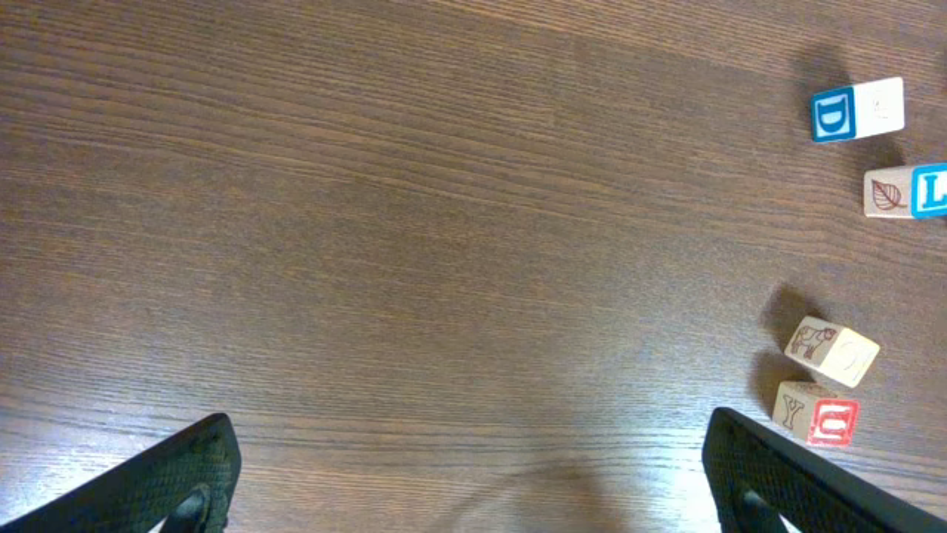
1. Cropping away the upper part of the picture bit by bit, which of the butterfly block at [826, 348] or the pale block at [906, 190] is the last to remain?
the butterfly block
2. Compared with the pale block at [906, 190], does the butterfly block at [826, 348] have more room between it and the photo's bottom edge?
no
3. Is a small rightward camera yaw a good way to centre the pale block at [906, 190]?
yes
